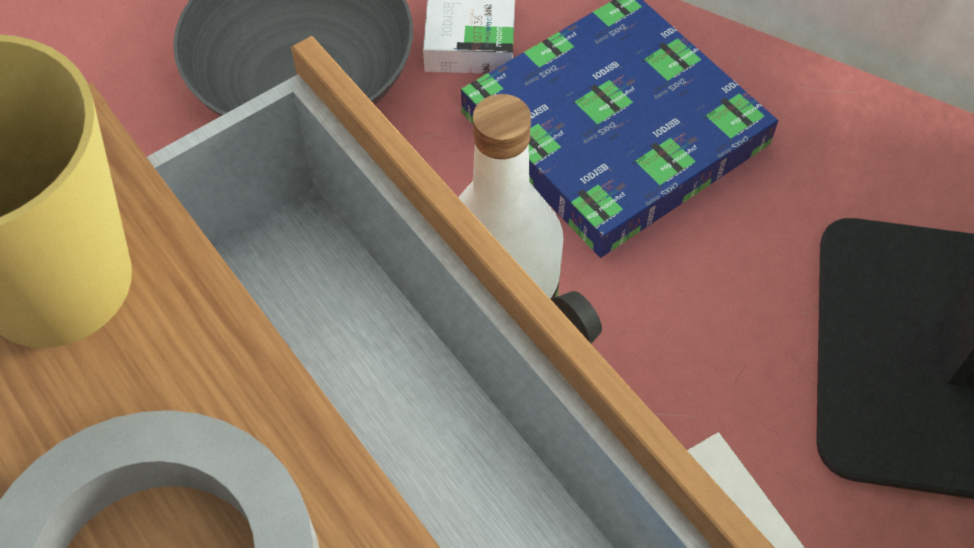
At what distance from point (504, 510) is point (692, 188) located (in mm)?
453

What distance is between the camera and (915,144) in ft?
3.196

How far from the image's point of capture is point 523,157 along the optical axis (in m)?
0.624

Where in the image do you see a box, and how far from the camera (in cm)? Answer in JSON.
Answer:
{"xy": [468, 35], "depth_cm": 99.9}

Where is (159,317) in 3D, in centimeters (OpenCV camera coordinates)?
(-13.1, 1.7, 46.8)

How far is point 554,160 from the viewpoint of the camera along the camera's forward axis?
3.035 ft

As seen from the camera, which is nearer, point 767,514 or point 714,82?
point 767,514

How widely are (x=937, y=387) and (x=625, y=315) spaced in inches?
9.06

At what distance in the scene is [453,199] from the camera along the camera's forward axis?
1.695ft

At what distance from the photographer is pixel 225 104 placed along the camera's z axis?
971mm

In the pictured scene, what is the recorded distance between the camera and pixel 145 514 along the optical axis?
0.425 meters

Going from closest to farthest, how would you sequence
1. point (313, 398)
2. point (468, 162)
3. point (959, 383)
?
point (313, 398)
point (959, 383)
point (468, 162)

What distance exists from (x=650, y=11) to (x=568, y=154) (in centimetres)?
17.1

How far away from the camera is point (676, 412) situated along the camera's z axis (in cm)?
84.9

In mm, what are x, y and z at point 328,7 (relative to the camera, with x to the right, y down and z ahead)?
(-139, -234, 1030)

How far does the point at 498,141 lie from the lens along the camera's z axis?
60.2cm

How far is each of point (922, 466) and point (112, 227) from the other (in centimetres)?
60.3

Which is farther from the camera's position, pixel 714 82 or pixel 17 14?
pixel 17 14
